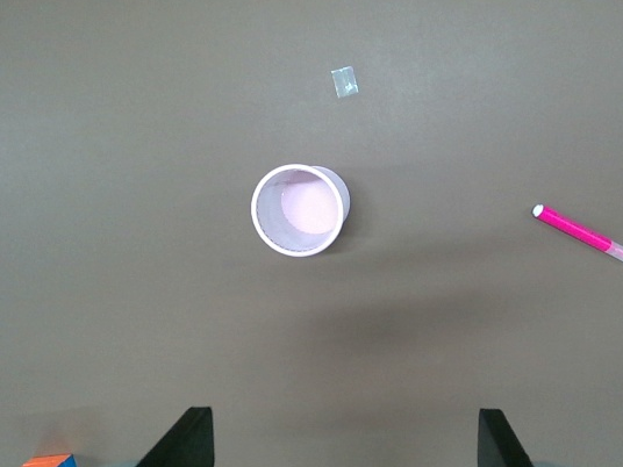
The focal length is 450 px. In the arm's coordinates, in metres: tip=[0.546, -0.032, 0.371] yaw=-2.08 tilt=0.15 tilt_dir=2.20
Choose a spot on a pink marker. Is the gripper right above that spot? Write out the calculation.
Pink marker: pixel (585, 234)
Where the gripper would land: (387, 229)
Error right in the picture ≈ 0.226 m
Error up in the picture ≈ -0.005 m
Picture right, in the arm's axes = (cos(yaw), sin(yaw)) = (cos(-2.08), sin(-2.08)) = (-0.487, -0.873)
Picture up, in the arm's axes = (-sin(yaw), cos(yaw)) = (0.873, -0.487)
Move = error right · picture right + error up · picture up = 0.226 · (-0.487, -0.873) + (-0.005) · (0.873, -0.487) = (-0.114, -0.195) m
Goal = tip + move = (0.546, -0.032) + (-0.114, -0.195) = (0.432, -0.227) m
Distance to move = √((-0.114)² + (-0.195)²) = 0.226 m
Lined up (within 0.02 m)? 0.226 ≥ 0.02, so no
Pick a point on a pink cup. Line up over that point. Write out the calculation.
Pink cup: pixel (300, 210)
Where the gripper would land: (387, 229)
Error right in the picture ≈ -0.100 m
Error up in the picture ≈ 0.024 m
Picture right, in the arm's axes = (cos(yaw), sin(yaw)) = (cos(-2.08), sin(-2.08)) = (-0.487, -0.873)
Picture up, in the arm's axes = (-sin(yaw), cos(yaw)) = (0.873, -0.487)
Move = error right · picture right + error up · picture up = -0.100 · (-0.487, -0.873) + 0.024 · (0.873, -0.487) = (0.070, 0.076) m
Goal = tip + move = (0.546, -0.032) + (0.070, 0.076) = (0.616, 0.044) m
Distance to move = √(0.070² + 0.076²) = 0.103 m
Lined up before moving (within 0.02 m)? 0.103 ≥ 0.02, so no
